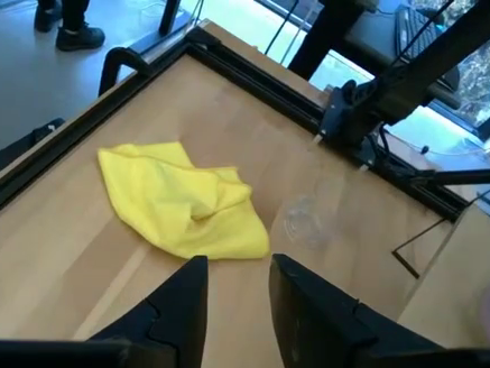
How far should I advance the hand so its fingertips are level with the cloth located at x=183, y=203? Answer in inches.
12.1 in or so.
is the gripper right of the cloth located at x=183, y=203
yes
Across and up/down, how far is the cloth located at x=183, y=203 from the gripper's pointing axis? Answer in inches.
The gripper should go 1.4 in to the left and 3.5 in down.
